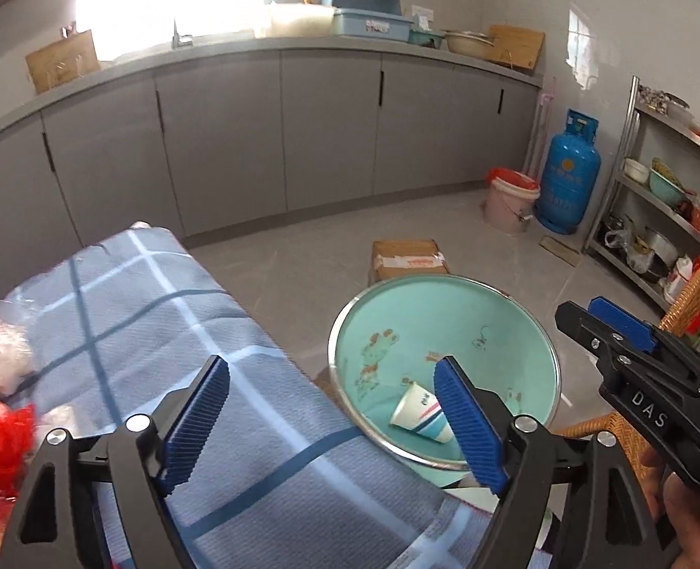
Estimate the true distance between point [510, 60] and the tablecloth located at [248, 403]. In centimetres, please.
219.6 centimetres

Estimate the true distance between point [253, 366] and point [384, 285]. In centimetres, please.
15.5 centimetres

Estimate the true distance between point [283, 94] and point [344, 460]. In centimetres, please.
109.2 centimetres

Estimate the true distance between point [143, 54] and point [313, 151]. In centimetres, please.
96.4 centimetres

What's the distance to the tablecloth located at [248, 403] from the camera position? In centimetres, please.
21.0 centimetres

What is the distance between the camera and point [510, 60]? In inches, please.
55.5 inches

